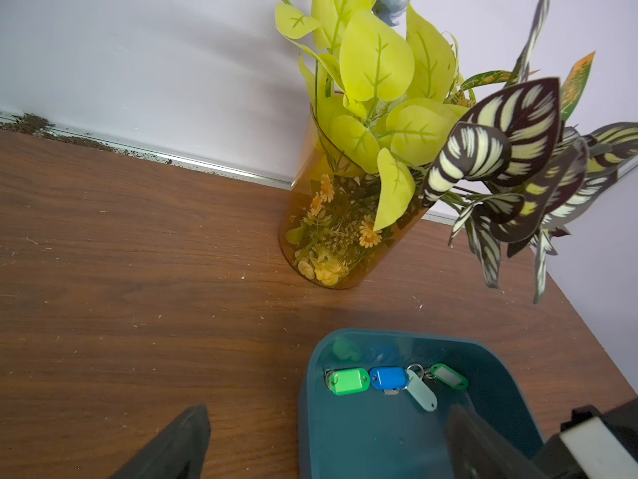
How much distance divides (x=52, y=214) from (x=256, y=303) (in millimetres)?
228

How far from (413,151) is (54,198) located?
0.368 m

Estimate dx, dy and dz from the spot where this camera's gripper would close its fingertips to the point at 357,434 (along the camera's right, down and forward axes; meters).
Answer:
(0.037, 0.123, 0.161)

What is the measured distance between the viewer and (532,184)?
14.0 centimetres

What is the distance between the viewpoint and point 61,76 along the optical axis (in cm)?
32.1

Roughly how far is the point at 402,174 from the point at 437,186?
0.021 meters

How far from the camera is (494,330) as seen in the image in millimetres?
430

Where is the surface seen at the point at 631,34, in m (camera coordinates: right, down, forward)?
(0.432, -0.266, 0.383)

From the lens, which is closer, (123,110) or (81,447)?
(81,447)

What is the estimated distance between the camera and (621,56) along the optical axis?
0.403m

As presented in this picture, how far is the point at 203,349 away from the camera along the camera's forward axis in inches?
10.01

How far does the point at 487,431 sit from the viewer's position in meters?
0.074

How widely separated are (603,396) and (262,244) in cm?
61.6

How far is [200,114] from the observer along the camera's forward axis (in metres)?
0.376

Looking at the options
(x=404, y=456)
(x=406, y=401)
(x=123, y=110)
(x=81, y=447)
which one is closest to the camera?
(x=81, y=447)

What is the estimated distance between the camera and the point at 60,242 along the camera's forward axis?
0.885 feet

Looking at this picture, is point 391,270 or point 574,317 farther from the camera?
point 574,317

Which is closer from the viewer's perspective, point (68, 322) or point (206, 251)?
point (68, 322)

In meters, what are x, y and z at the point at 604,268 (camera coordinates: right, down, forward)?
(0.602, 0.057, 0.555)

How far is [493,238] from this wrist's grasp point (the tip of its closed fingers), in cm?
16.0

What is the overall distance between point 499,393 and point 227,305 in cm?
31.9

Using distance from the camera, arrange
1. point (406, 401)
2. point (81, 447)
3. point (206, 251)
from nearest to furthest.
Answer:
point (81, 447), point (406, 401), point (206, 251)

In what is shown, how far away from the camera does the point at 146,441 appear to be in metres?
0.198

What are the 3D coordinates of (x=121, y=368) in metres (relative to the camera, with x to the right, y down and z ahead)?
(-0.166, 0.101, 0.222)

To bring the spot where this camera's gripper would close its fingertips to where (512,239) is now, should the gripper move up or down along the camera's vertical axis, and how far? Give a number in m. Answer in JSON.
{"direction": "up", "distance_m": 0.055}

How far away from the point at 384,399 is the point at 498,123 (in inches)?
10.31

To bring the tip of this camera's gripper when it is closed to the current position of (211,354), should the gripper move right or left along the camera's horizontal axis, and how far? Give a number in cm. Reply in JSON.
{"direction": "left", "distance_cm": 10.4}
